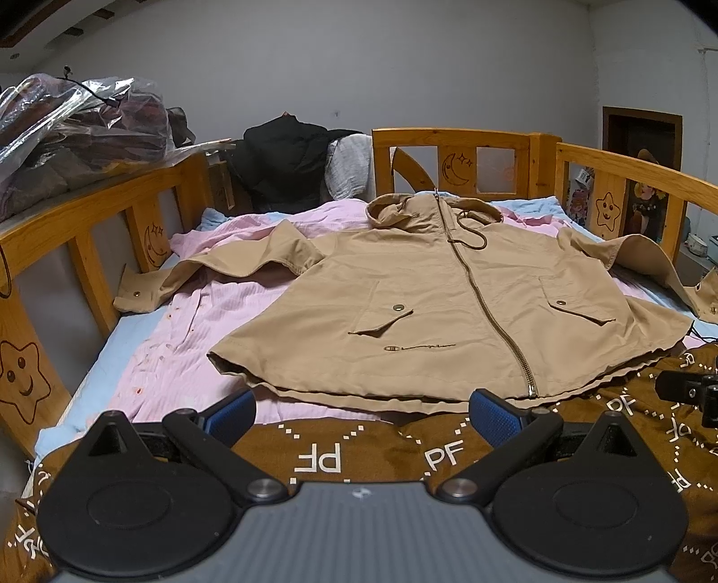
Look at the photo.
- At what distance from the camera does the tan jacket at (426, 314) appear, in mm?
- 425 mm or so.
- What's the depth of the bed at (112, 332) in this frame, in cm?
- Somewhere near 43.4 cm.
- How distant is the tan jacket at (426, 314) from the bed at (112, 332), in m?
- I get 0.490 m.
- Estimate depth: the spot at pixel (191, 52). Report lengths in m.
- About 1.658 m.
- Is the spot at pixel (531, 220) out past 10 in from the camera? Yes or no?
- Yes.
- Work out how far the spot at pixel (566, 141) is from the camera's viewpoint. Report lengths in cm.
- Depth: 227.0 cm.
